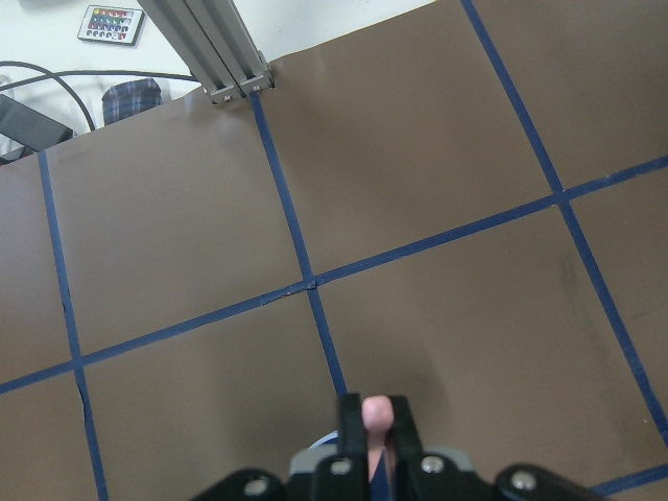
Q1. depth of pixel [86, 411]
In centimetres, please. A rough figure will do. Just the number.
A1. 47

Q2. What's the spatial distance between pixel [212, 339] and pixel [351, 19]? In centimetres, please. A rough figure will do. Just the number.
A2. 41

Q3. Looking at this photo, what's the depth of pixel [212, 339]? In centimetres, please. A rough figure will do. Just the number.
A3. 46

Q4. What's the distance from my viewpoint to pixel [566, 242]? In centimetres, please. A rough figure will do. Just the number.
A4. 43

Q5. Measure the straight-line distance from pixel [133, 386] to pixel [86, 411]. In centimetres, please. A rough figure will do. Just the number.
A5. 5

